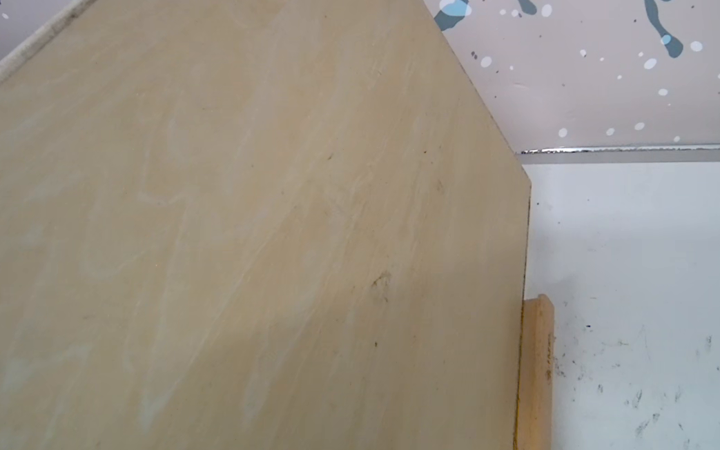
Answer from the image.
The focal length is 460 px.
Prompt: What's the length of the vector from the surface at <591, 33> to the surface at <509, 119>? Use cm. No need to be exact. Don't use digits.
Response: twelve centimetres

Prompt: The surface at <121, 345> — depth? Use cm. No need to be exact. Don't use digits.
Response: thirteen centimetres

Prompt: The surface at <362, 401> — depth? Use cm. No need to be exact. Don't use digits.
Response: twenty centimetres

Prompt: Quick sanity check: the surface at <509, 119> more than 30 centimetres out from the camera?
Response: yes

